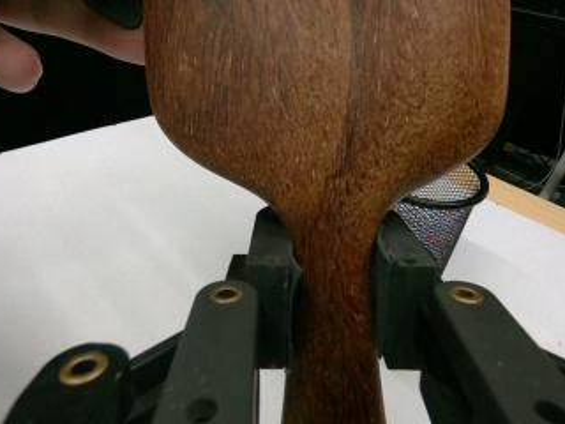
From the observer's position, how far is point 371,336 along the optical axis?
0.265 ft

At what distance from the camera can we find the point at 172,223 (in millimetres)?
350

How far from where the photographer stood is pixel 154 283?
292 millimetres

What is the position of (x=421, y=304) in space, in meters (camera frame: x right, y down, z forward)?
(0.027, 0.018, 0.073)

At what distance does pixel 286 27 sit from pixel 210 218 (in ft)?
0.96

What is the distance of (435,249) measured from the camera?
25.8 centimetres

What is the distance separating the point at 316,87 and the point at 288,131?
1.1cm

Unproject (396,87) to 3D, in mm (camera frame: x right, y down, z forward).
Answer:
(24, -26, 78)

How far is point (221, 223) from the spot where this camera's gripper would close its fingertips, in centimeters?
25.2

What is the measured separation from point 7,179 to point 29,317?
190 millimetres

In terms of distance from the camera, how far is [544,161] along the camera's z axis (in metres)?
1.75

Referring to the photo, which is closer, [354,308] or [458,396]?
[458,396]

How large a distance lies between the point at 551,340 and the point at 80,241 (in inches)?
14.72

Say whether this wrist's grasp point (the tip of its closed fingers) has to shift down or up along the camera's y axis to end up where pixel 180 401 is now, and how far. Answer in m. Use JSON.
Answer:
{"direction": "down", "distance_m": 0.017}

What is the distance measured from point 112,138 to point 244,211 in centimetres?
21.1

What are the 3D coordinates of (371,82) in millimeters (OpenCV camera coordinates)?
(18, -27, 78)

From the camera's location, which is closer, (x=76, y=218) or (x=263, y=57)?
(x=263, y=57)

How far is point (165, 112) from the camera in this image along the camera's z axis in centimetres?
8.4

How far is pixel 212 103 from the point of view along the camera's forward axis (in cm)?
8.2

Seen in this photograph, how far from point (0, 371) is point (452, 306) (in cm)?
26.8

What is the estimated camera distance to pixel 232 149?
0.274 feet

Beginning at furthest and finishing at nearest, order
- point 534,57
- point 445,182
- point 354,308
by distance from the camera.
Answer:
point 534,57 > point 445,182 > point 354,308

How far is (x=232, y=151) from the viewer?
0.08m

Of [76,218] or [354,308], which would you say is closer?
[354,308]

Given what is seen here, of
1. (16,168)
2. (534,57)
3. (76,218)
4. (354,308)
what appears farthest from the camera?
(534,57)

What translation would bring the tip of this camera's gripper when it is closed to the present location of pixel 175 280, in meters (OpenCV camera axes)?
(-0.093, 0.046, 0.184)

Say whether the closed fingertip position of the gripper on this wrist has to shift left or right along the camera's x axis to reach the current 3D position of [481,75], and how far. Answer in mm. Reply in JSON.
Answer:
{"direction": "right", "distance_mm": 30}
